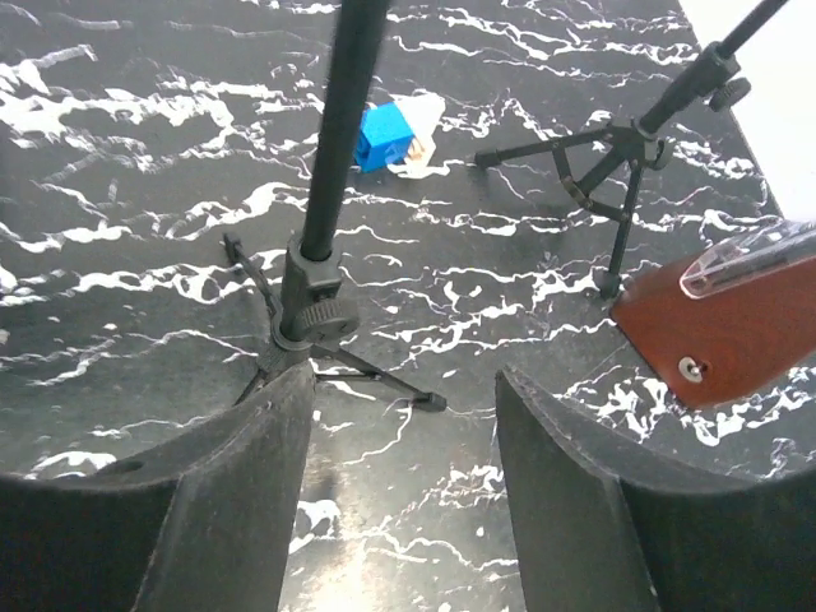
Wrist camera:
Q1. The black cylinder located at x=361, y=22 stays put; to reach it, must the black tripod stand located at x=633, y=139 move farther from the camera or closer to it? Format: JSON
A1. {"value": "closer"}

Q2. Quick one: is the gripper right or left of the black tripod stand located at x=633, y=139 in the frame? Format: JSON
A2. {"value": "left"}

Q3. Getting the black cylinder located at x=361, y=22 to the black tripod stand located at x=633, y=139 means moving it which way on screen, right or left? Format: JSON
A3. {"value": "right"}

